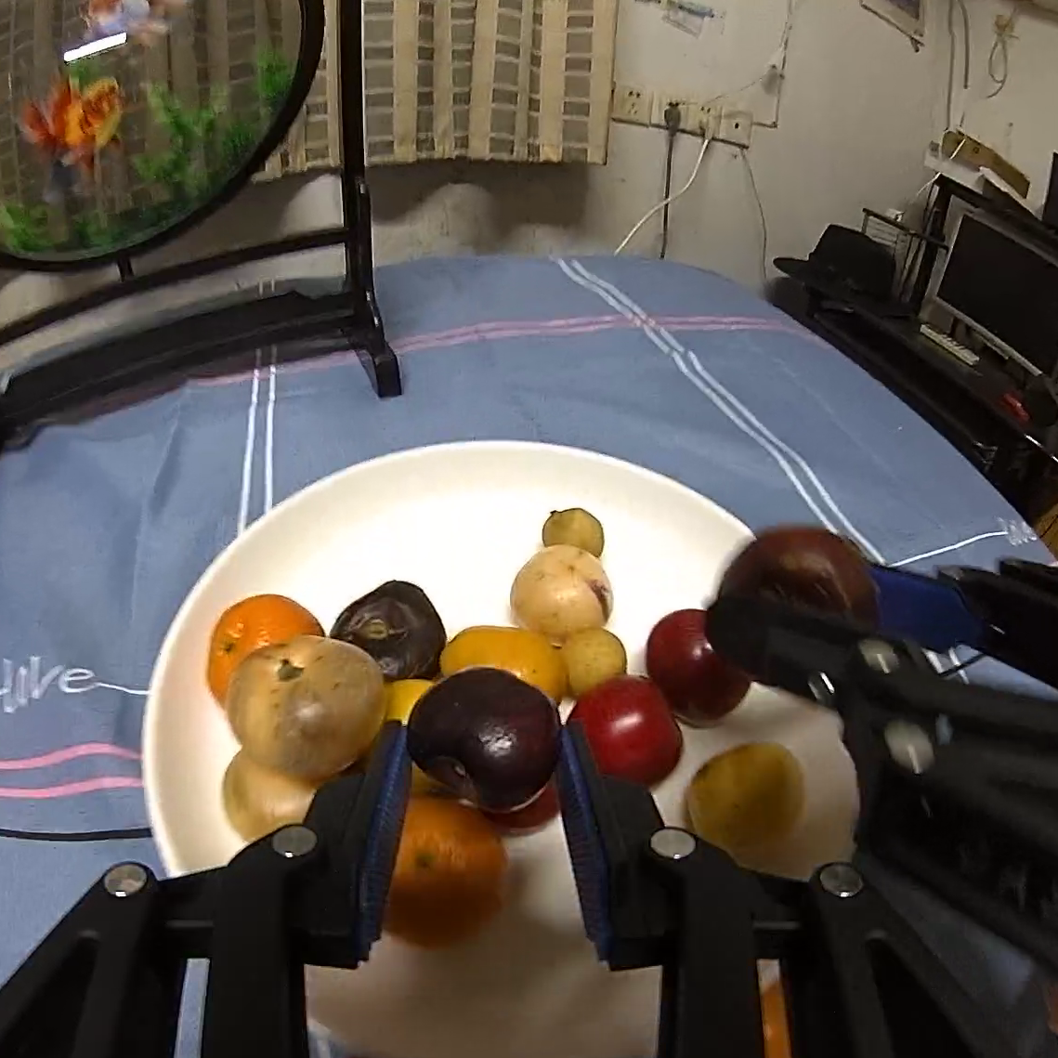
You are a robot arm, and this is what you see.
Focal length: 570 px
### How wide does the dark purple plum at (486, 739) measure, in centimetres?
3.1 centimetres

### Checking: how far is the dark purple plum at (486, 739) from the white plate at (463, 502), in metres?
0.171 metres

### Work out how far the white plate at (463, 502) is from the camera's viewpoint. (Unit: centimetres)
26.2 centimetres

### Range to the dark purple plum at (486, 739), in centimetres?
10.5 centimetres

